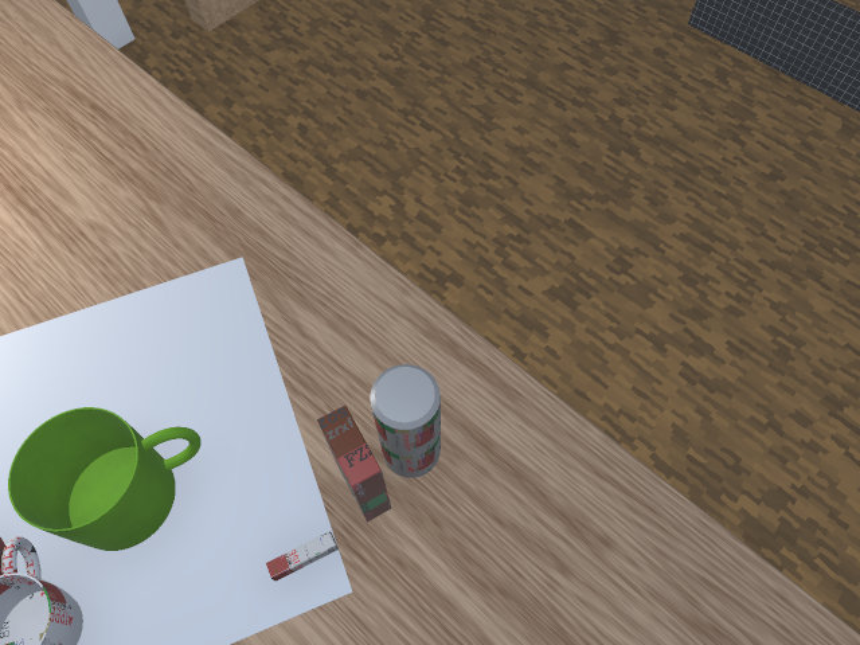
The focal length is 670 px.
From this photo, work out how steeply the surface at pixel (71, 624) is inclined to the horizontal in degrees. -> 84
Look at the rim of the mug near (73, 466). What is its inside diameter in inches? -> 3.8
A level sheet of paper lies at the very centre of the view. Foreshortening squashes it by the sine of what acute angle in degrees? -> 61
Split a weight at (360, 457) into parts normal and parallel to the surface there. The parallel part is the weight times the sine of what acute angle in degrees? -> 0
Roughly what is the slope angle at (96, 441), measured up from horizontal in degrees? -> 88
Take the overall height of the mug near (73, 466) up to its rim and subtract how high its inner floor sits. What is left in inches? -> 3.5
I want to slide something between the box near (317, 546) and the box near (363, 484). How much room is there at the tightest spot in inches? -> 1.2
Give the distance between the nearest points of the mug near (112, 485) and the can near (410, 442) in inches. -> 6.1
